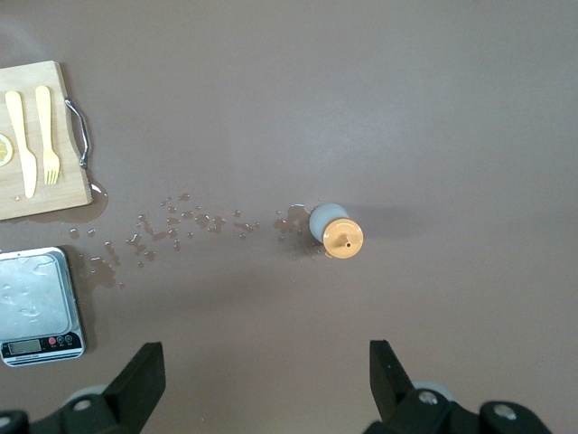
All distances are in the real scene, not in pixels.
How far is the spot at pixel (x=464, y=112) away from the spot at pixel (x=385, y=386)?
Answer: 23 in
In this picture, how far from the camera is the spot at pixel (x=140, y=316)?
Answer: 25 in
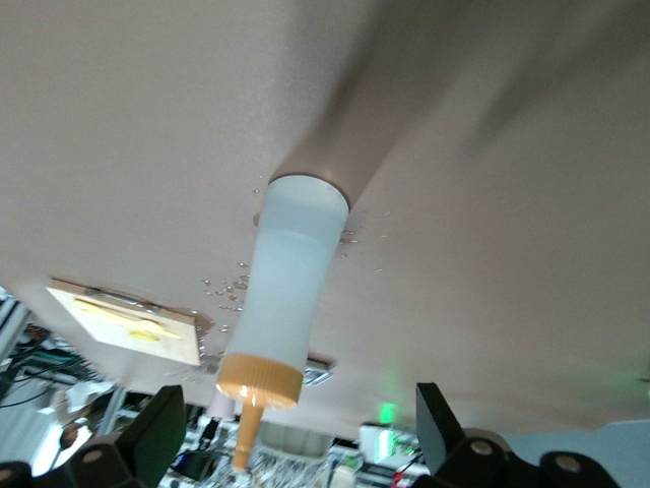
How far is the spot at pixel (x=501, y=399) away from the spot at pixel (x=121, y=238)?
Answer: 29 in
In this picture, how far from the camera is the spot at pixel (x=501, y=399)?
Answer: 30 in
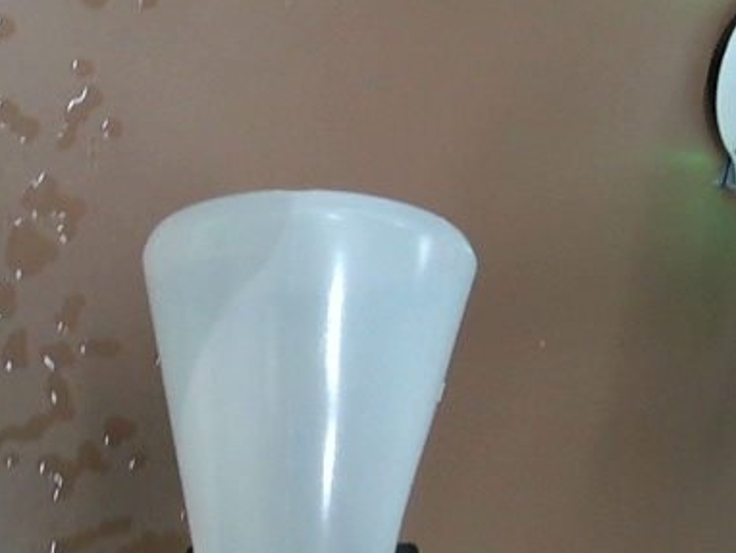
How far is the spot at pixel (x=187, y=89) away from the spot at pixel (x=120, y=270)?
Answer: 4 in
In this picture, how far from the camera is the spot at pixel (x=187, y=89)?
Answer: 16 in
